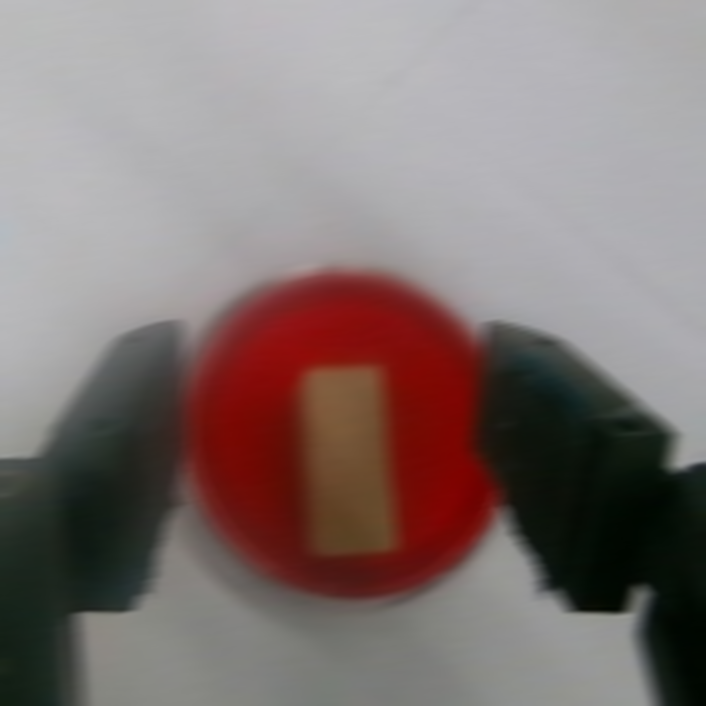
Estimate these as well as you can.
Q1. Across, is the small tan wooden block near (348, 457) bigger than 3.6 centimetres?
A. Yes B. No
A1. B

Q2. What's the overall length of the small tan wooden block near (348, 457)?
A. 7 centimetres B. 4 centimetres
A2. B

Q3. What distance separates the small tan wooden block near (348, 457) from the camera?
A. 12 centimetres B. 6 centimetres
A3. A

